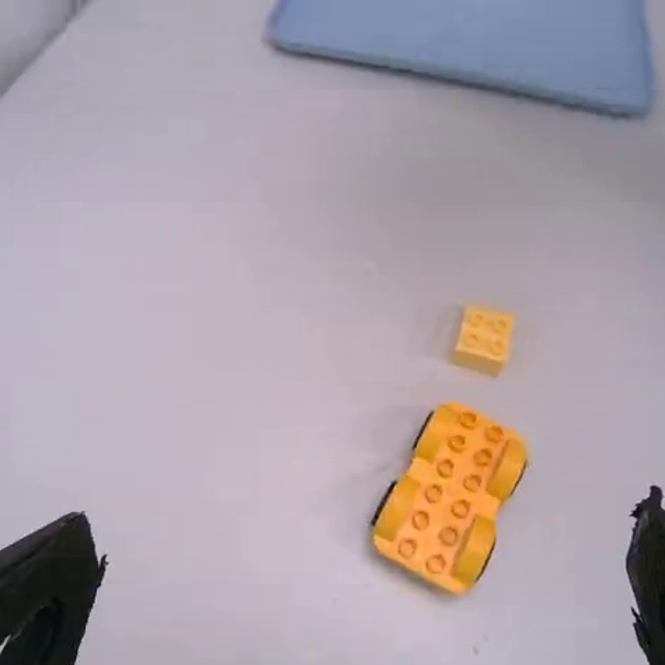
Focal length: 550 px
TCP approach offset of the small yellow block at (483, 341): 9.4 inches
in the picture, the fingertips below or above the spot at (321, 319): Below
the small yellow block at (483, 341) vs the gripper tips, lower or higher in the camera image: Higher
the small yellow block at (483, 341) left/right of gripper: Right
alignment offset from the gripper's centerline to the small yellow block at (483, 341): Right by 3.0 inches and down by 3.1 inches
